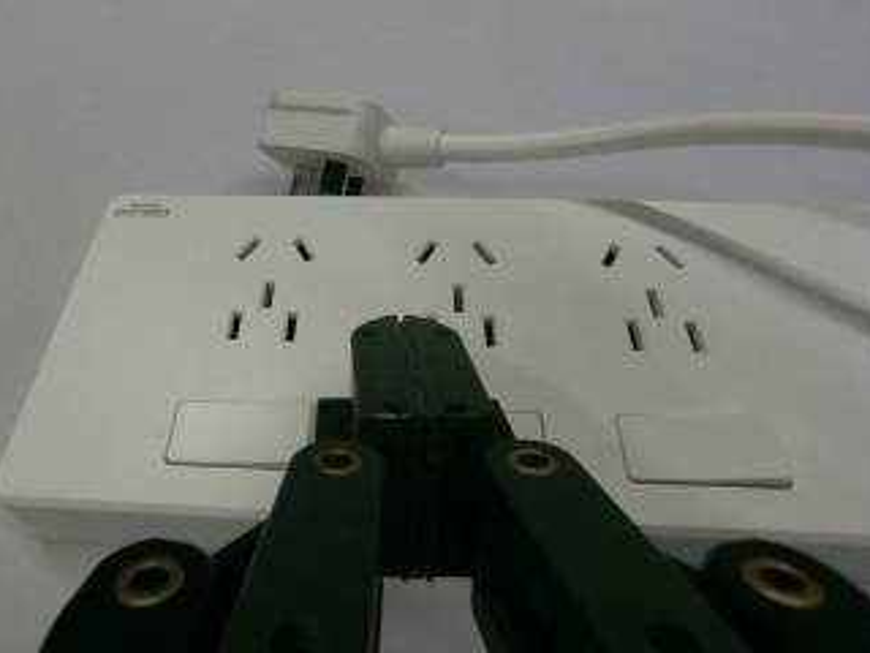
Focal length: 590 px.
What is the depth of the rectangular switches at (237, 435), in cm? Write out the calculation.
Real size ≈ 1.3 cm
Edge pixels: (237, 404), (237, 466)
Size in the image = 466 - 404 = 62 px
Depth = focal length * real size / size in the image = 590 * 1.3 / 62 = 12.4 cm
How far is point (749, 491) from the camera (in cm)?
10.7
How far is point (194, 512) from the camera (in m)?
0.109
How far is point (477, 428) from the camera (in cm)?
7.7
